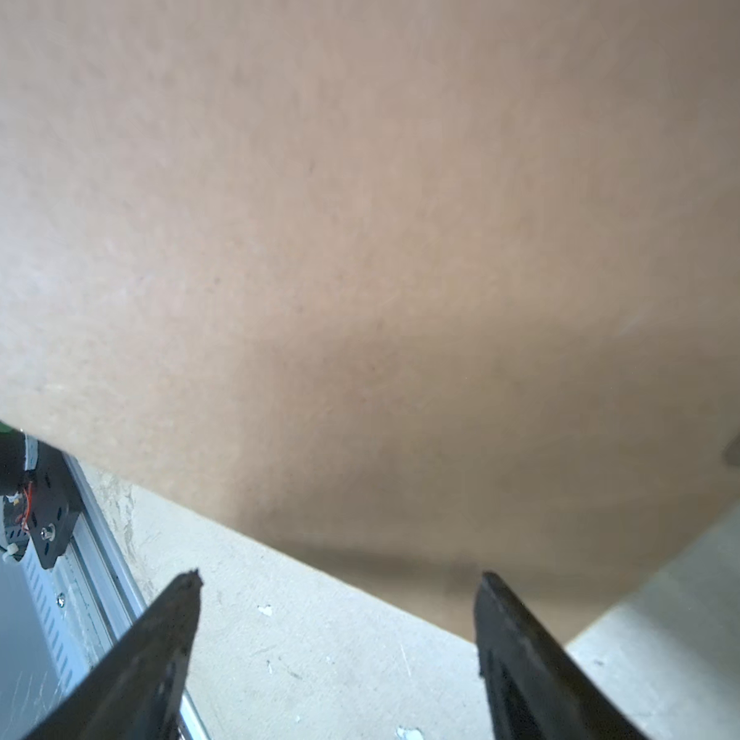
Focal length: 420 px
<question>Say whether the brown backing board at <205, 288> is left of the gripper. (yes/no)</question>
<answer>Yes</answer>
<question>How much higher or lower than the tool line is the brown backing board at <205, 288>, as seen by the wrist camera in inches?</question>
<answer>Up by 2.6 inches</answer>
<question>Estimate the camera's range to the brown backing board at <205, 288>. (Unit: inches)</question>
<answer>About 2.7 inches</answer>
